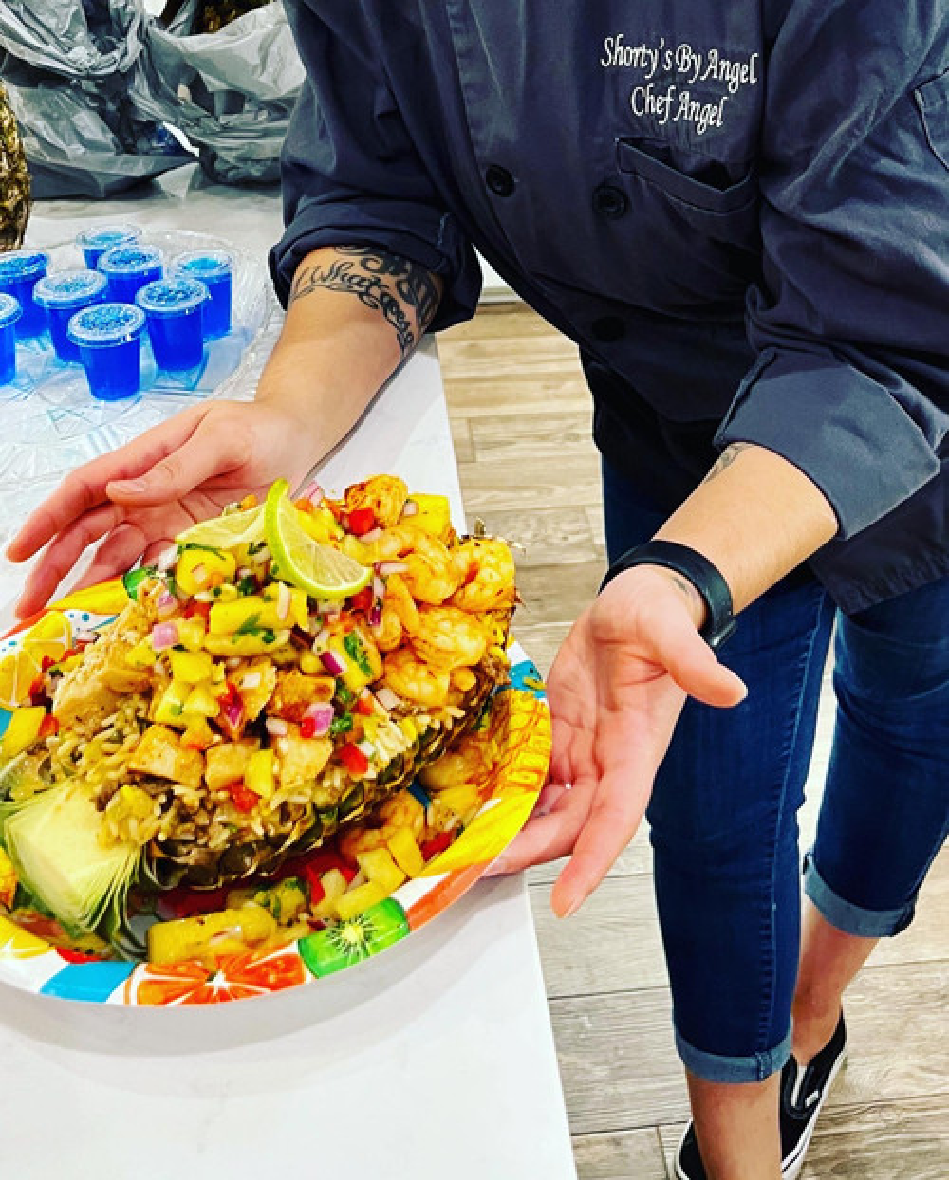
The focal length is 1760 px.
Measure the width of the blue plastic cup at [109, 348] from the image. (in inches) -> Close to 1.5in.
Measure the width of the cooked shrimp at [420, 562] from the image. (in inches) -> Close to 0.9in.
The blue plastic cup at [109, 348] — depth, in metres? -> I'd estimate 1.067m.
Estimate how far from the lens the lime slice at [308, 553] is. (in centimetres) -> Somewhere near 74.0cm.
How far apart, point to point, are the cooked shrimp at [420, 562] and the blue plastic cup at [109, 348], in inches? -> My estimate is 15.1in.
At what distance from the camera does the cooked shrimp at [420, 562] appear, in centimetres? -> Looks like 76.7cm.
